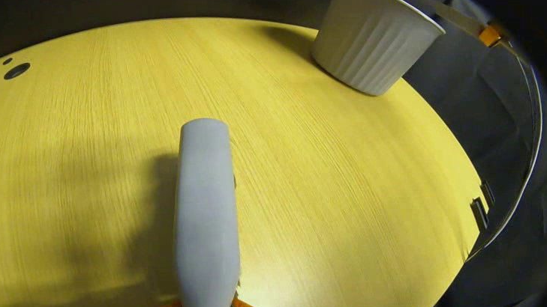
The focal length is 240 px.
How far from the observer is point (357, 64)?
0.381 metres

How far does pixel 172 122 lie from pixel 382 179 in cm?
27.5

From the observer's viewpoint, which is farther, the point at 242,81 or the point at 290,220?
the point at 242,81

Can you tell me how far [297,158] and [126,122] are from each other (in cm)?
19.2

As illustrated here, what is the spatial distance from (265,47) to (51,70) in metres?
0.371

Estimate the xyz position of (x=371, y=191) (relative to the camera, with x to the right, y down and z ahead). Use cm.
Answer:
(12.7, 4.7, 28.4)

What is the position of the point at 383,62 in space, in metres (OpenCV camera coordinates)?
(0.200, -0.184, 0.360)

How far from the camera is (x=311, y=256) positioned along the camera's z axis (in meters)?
0.203

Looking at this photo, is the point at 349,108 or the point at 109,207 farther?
the point at 349,108

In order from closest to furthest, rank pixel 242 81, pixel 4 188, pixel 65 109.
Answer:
1. pixel 4 188
2. pixel 65 109
3. pixel 242 81

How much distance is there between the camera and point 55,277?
103 mm

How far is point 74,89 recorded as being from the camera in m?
0.223

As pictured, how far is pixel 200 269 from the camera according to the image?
3.55 inches

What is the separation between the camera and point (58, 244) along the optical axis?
0.121 m

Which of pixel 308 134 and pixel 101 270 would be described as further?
pixel 308 134

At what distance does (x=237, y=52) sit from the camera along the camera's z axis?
377mm

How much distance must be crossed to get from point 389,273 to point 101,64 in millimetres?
490

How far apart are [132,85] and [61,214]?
0.197 meters

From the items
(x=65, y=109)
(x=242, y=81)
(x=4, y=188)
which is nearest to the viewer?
(x=4, y=188)

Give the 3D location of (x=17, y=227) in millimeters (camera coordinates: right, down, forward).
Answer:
(-219, 62, 109)

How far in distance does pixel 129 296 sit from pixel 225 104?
25.2 cm

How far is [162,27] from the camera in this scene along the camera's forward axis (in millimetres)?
377

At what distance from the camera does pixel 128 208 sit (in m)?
0.167
